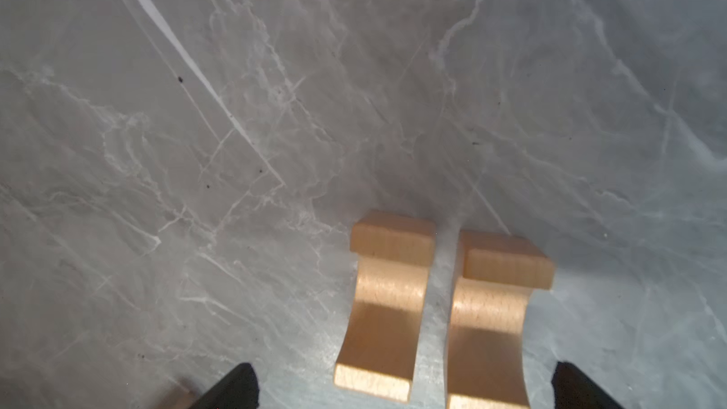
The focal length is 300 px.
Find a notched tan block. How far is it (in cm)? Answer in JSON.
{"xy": [391, 241], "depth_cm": 10.4}
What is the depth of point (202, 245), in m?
0.144
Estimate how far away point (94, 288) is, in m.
0.153
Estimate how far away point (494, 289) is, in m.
0.119
